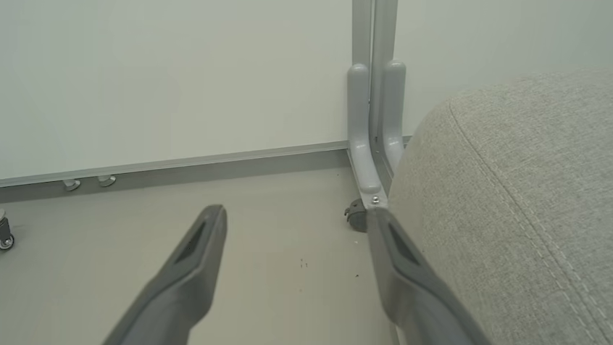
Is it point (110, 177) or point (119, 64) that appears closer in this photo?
point (119, 64)

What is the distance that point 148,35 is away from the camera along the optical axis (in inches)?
23.28

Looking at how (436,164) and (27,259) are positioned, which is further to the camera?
(27,259)

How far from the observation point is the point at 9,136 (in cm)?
67.2

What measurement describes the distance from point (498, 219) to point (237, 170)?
2.149 ft

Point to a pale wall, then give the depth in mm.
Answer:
[109,37], 587 mm

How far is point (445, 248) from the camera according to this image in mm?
250

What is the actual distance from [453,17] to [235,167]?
20.63 inches

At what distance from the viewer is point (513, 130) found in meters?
0.258

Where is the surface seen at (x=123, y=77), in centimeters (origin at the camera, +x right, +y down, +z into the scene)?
(-33.1, -17.1, 62.8)

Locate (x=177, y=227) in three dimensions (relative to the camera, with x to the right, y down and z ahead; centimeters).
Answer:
(-25.3, 11.0, 68.1)

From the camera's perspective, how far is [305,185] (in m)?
0.752

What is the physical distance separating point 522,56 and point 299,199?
1.574ft

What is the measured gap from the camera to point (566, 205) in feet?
0.651

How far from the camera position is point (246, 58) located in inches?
24.79

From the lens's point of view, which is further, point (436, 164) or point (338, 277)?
point (338, 277)

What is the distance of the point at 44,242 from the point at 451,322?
832 mm

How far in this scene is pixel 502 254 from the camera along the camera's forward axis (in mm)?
206
